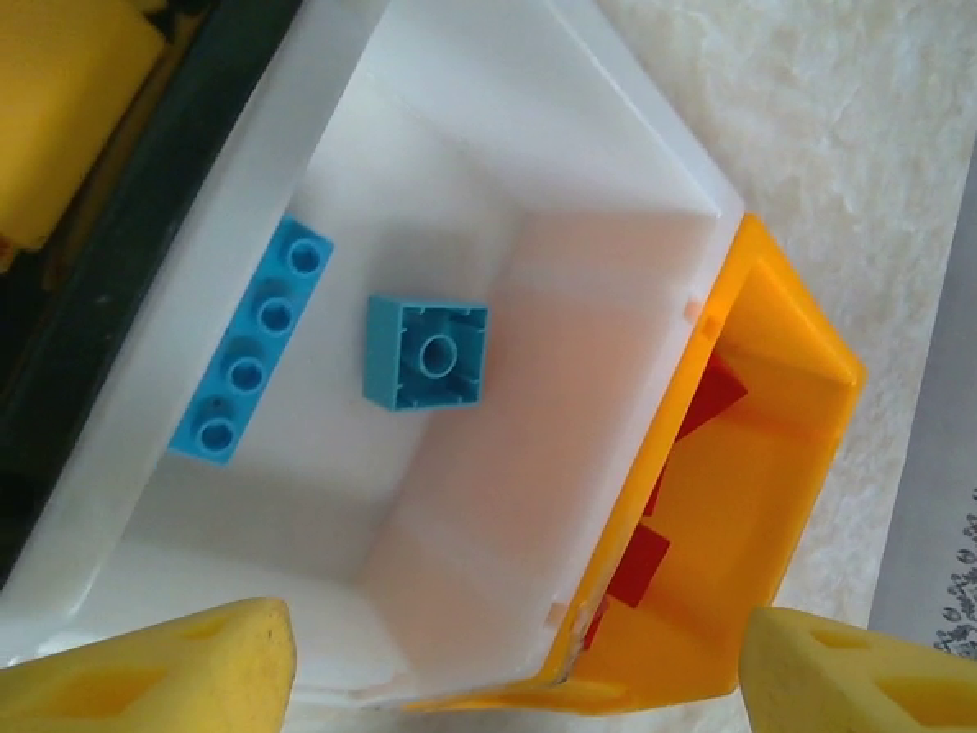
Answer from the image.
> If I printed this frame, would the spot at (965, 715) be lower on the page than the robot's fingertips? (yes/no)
Yes.
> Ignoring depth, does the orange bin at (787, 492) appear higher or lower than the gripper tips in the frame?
Higher.
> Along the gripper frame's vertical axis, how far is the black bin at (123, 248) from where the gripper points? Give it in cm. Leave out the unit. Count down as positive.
-5.2
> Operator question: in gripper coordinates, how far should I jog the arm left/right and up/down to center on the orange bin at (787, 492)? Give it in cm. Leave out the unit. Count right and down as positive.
[10.7, 7.4]
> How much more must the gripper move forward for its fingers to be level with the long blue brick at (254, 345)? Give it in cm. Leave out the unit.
7.9
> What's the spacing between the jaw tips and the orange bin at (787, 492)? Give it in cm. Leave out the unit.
19.6
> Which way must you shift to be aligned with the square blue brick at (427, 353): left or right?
left
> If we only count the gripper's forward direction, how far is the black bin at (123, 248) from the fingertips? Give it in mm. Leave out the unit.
20
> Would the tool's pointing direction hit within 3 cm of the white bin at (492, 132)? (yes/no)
No.
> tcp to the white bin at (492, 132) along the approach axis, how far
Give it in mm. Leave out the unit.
129
